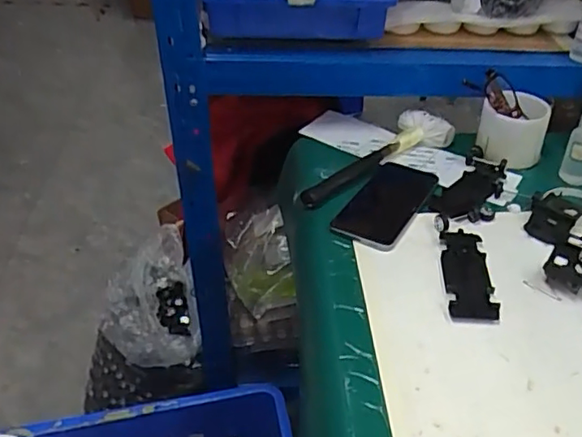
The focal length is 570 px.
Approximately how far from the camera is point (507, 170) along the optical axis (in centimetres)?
71.3

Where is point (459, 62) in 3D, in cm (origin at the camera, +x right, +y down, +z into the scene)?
(22.7, -21.1, 75.8)

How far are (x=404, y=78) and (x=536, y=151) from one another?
20.2 cm

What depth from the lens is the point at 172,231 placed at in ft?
4.59

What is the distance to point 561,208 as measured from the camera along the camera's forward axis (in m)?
0.64

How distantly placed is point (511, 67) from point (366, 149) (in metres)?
0.23

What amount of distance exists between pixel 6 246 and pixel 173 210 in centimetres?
66.3

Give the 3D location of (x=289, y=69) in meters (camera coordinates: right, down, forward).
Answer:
(0.000, -0.192, 0.753)

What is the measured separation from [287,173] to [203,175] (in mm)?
122

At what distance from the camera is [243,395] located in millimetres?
1004

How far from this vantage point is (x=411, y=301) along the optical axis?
53.5 cm

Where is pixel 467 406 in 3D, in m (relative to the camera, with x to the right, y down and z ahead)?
(0.140, 0.150, 0.441)

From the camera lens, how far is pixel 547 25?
81.9 centimetres

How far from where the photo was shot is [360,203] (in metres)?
0.86

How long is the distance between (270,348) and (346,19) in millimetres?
622

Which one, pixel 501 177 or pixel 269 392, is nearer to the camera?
pixel 501 177

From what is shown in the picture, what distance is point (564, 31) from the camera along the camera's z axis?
82.4 centimetres

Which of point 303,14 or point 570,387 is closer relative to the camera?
point 570,387

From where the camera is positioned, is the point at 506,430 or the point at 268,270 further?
the point at 268,270

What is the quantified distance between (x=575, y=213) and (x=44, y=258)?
1635 mm

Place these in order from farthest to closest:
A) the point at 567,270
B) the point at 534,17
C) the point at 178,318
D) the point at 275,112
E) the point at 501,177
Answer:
the point at 178,318
the point at 275,112
the point at 534,17
the point at 501,177
the point at 567,270

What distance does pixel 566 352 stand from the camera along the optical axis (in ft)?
1.58

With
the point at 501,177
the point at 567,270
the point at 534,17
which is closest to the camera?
the point at 567,270
